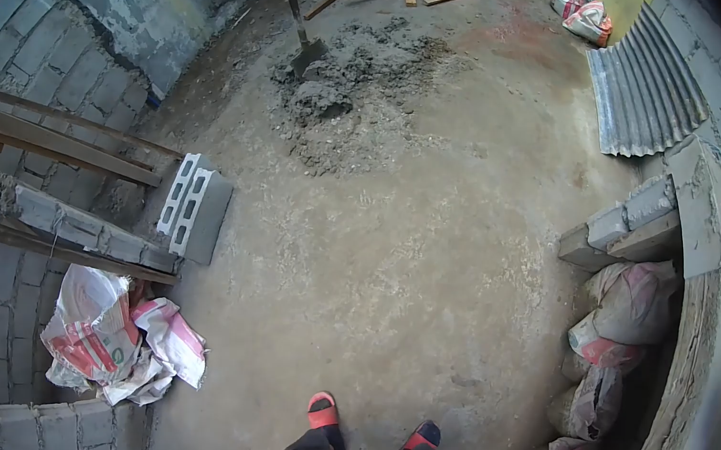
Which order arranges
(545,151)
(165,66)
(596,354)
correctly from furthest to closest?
(165,66) → (545,151) → (596,354)

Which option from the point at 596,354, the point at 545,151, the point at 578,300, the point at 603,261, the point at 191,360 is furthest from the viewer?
the point at 545,151

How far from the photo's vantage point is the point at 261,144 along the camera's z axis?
1396 millimetres

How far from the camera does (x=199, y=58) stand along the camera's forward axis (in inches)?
72.84

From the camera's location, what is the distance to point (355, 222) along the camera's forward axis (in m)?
1.189

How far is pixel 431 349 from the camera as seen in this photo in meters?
1.010

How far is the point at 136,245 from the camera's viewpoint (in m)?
0.951

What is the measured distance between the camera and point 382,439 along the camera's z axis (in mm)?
913

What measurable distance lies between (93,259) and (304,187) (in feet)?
3.130

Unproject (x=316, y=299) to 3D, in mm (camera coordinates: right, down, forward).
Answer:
(-171, 295, 1124)

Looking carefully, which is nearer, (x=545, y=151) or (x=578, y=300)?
(x=578, y=300)

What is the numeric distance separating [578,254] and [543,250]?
0.173 metres

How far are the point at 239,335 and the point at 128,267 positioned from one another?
0.567 metres

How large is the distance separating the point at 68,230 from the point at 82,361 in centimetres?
76.6

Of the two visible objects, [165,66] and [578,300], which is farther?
[165,66]

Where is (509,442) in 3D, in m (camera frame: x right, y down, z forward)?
(0.641, 0.856, 0.831)

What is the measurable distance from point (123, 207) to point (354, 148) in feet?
5.058

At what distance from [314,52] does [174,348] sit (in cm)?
164.4

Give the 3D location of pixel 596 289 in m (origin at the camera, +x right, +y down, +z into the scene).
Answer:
(0.940, 0.221, 0.855)

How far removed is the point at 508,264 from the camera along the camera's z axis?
3.531ft

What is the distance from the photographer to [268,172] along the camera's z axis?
4.360ft

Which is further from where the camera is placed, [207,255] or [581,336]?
[207,255]

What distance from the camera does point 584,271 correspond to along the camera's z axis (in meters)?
0.976
